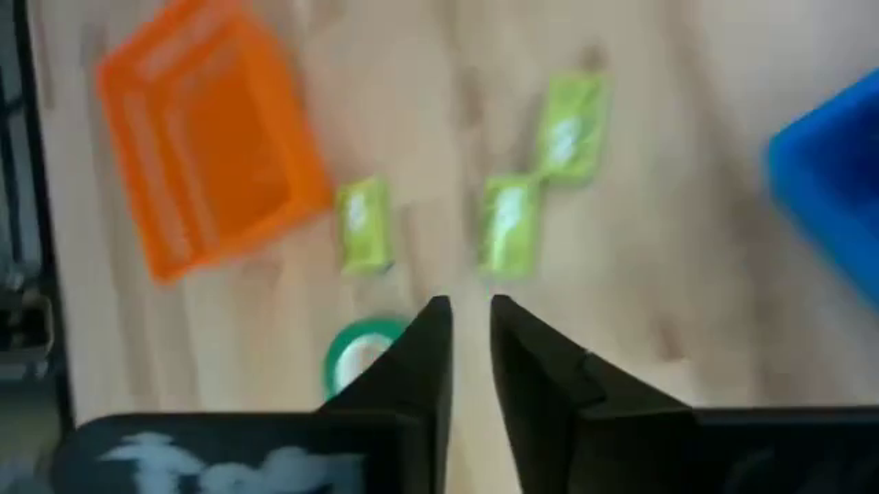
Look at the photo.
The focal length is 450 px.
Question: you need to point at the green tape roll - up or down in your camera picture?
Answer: down

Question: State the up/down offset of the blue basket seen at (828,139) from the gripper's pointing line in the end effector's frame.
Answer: up by 0.036 m

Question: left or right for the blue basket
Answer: right

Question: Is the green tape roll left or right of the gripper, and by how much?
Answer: left by 0.049 m

